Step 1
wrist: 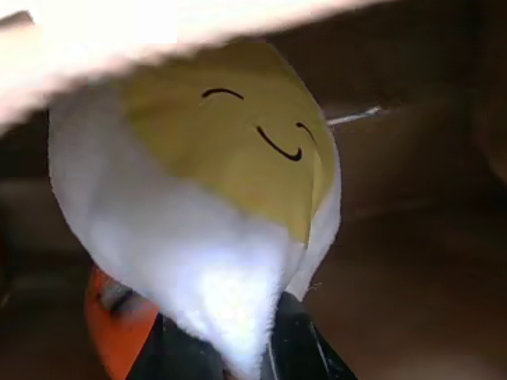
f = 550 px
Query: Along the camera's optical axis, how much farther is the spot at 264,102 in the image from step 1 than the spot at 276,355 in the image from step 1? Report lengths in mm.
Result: Approximately 23 mm
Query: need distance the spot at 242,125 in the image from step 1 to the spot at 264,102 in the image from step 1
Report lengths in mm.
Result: Approximately 9 mm
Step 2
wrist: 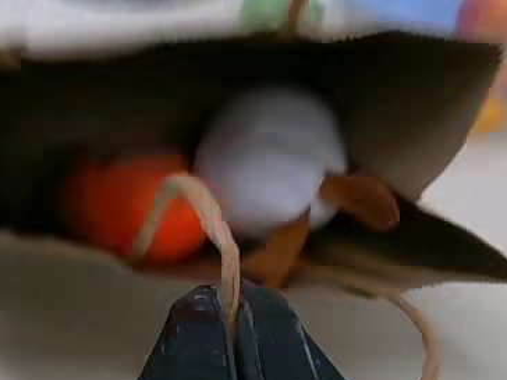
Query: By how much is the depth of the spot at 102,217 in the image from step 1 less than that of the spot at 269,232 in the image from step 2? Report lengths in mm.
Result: 125 mm
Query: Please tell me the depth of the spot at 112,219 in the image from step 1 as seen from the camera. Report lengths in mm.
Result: Approximately 79 mm
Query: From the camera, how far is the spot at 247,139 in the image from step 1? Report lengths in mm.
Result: Approximately 84 mm
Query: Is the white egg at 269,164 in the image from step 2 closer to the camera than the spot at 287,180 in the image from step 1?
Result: No
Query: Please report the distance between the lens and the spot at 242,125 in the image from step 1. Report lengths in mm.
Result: Approximately 86 mm
